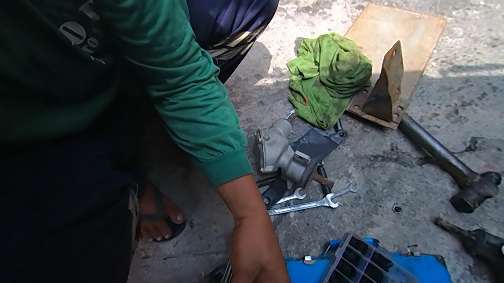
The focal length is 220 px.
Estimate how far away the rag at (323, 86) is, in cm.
63.0
